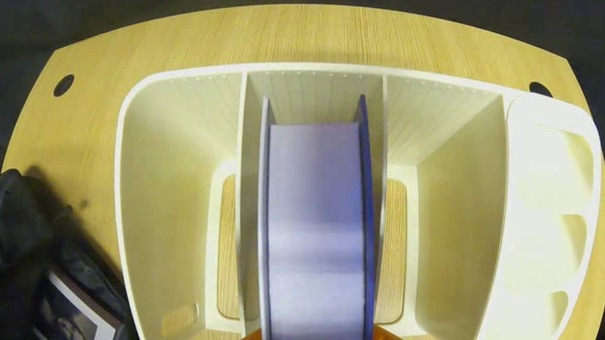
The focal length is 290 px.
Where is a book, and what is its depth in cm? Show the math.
Pixel: (318, 274)
Opposite edges: (261, 288), (375, 286)
Size in the image = sqrt((375 - 261)^2 + (288 - 286)^2) = 114 px
Actual size ≈ 3.8 cm
Distance = focal length * actual size / size in the image = 290 * 3.8 / 114 = 9.7 cm
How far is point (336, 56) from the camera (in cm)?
34.8
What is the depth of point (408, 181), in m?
0.315
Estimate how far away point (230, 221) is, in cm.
31.4
